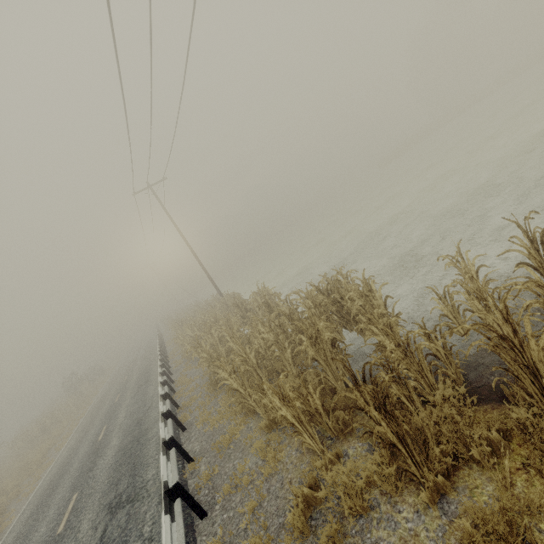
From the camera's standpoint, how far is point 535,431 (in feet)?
10.6

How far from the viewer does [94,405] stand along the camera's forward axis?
22859 millimetres

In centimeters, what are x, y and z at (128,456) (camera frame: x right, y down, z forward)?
(-497, 641, 943)

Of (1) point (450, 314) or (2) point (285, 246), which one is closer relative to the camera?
(1) point (450, 314)

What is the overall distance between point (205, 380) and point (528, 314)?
11.6 metres

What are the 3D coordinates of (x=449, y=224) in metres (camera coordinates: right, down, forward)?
(7.12, -1.89, 10.92)

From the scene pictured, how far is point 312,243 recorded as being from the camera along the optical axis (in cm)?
3039

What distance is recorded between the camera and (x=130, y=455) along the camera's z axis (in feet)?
31.1

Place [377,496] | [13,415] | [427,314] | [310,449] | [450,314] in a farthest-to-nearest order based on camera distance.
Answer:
1. [13,415]
2. [427,314]
3. [450,314]
4. [310,449]
5. [377,496]

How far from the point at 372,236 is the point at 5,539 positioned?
21.0 m

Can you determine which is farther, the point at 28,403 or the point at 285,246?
the point at 28,403

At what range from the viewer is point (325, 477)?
3674mm

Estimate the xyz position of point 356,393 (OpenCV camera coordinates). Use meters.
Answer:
(1.27, 1.82, 4.08)

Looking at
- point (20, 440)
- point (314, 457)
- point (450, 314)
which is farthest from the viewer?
point (20, 440)

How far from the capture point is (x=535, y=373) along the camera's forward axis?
3.16 meters

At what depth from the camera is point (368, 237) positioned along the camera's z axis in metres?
16.8

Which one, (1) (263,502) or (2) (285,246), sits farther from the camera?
(2) (285,246)

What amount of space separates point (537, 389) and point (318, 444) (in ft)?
10.9

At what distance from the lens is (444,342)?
4.56 meters

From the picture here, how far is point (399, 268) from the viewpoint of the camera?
10.3 m
